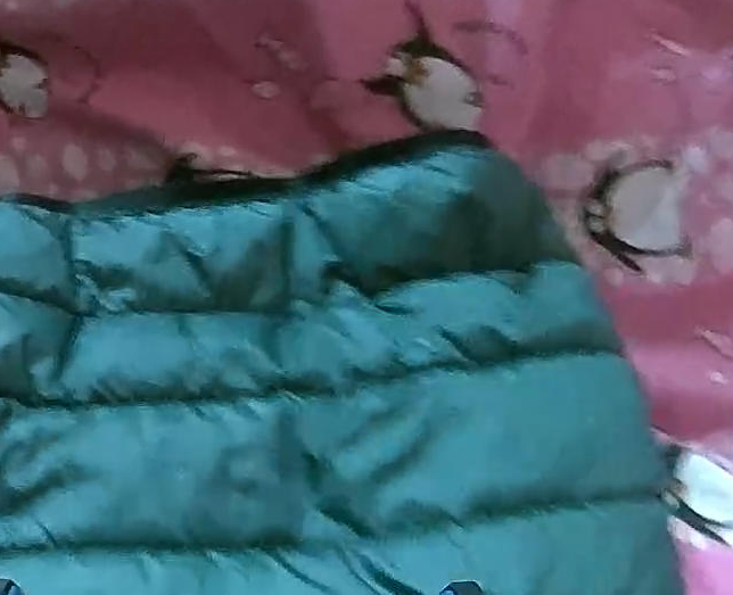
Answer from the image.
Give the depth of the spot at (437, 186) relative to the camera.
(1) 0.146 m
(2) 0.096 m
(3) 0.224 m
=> 3
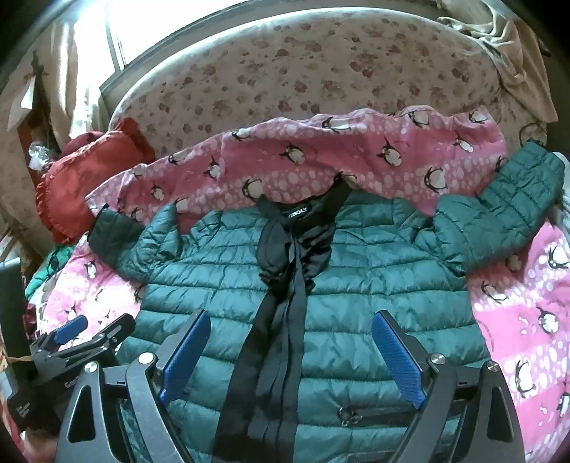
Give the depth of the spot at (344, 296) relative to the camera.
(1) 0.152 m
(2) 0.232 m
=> 2
